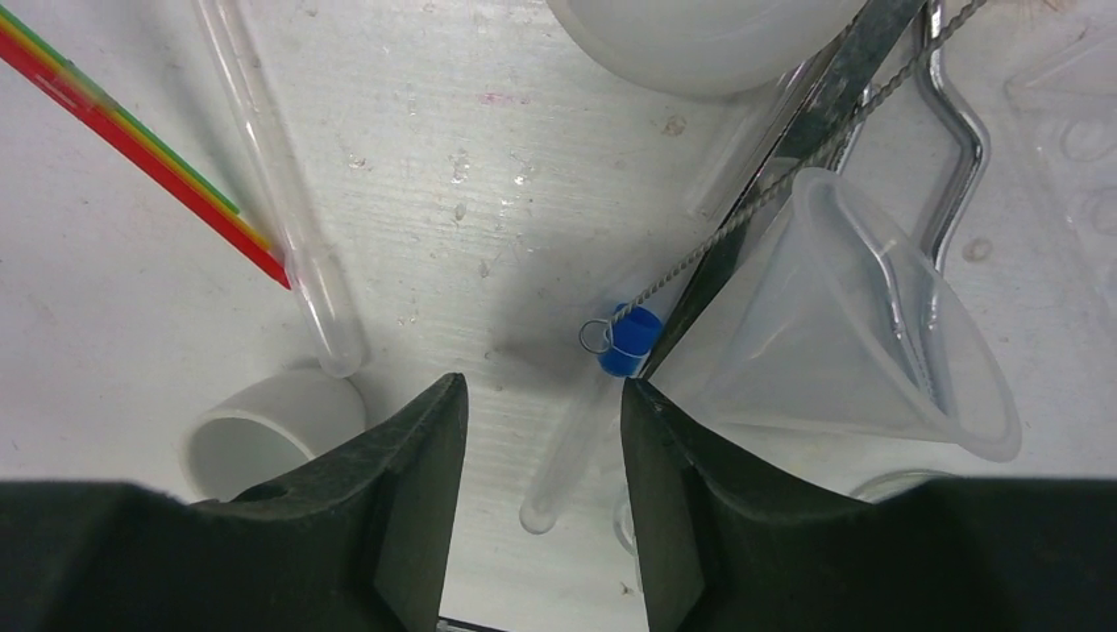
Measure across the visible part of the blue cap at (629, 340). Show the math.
True size ≈ 2.0 cm
Edge pixels: (610, 375), (647, 310)
Size in the image = √((647 - 610)² + (375 - 310)²) = 75 px
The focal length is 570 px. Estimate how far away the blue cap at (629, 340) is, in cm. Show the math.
Depth = focal length × true size / size in the image = 570 × 2.0 / 75 = 15.2 cm
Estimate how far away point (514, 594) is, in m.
0.213
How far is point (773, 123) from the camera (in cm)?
12.9
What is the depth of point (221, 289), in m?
0.175
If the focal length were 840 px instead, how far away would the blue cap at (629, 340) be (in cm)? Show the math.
Depth = focal length × true size / size in the image = 840 × 2.0 / 75 = 22.4 cm
